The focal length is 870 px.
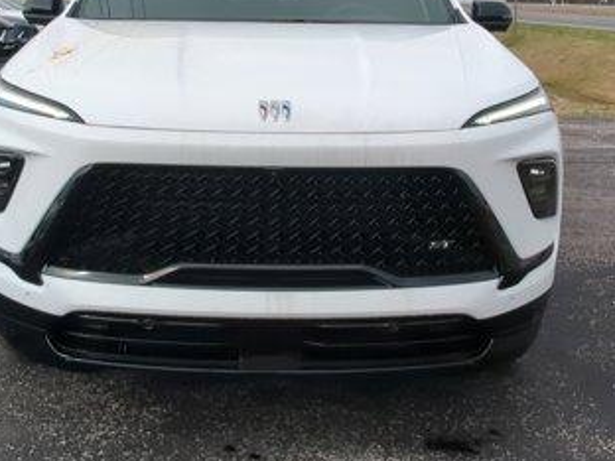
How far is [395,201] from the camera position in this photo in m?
2.45

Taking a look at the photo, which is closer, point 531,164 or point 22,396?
point 531,164

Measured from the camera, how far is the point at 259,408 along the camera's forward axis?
306 cm

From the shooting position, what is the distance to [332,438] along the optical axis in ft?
9.46

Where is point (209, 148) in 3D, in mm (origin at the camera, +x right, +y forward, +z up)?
(-267, 2356, 224)

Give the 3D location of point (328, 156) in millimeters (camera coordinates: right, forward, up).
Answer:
(55, 2373, 203)

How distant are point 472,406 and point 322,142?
125 cm

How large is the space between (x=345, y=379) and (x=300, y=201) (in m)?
0.54

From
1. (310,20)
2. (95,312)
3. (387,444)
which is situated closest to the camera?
(95,312)

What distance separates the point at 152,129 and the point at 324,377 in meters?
0.85

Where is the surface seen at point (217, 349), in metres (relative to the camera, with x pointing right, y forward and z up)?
(-0.25, 2.44, -0.33)

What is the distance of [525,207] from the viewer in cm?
258

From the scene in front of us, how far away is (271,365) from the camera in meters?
2.47

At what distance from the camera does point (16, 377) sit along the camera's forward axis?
322cm

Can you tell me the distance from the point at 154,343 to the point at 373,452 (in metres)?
0.83

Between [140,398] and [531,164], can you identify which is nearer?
[531,164]

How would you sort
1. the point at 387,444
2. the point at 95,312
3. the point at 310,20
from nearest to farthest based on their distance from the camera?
the point at 95,312, the point at 387,444, the point at 310,20

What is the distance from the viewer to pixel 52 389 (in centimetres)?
314

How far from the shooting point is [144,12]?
366 cm

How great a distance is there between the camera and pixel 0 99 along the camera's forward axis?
2666mm

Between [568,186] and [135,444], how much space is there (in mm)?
4833

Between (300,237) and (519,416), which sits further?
(519,416)

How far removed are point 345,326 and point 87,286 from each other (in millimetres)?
725
